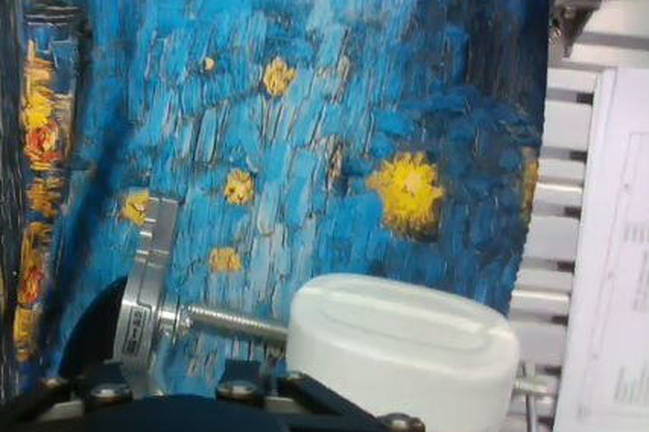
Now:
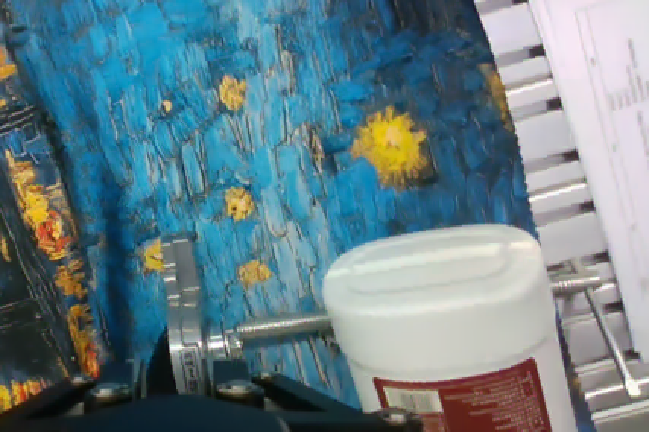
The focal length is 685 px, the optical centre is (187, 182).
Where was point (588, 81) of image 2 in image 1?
[614, 204]
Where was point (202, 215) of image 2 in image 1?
[199, 184]
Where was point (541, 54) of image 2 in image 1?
[582, 160]
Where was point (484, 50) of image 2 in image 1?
[534, 135]
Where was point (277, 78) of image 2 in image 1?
[326, 80]
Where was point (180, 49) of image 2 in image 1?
[244, 12]
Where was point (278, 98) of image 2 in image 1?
[320, 100]
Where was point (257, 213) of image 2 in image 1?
[252, 203]
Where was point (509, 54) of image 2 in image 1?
[553, 148]
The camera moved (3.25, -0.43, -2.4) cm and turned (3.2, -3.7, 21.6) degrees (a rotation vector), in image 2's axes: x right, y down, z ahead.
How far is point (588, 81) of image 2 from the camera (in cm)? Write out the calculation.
In image 1: (614, 204)
Lens distortion: small
Without the rotation = (614, 204) rotated by (-3.2, 3.7, -21.6) degrees = (660, 69)
Parallax in x = 660 - 588 = 72 px
Pixels from centre = 660 - 187 = 473 px
Depth = (focal length · move right - pixels from centre · move ahead) / parallax = (685 · 3.25 - 473 · (-2.4)) / 72 = (2226.25 - (-1135.2)) / 72 = 3361.45 / 72 = 46.7 cm
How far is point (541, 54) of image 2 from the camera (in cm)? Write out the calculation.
In image 1: (582, 160)
Lens distortion: small
Without the rotation = (582, 160) rotated by (-3.2, 3.7, -21.6) degrees = (609, 40)
Parallax in x = 609 - 541 = 68 px
Pixels from centre = 609 - 187 = 422 px
Depth = (focal length · move right - pixels from centre · move ahead) / parallax = (685 · 3.25 - 422 · (-2.4)) / 68 = (2226.25 - (-1012.8)) / 68 = 3239.05 / 68 = 47.6 cm
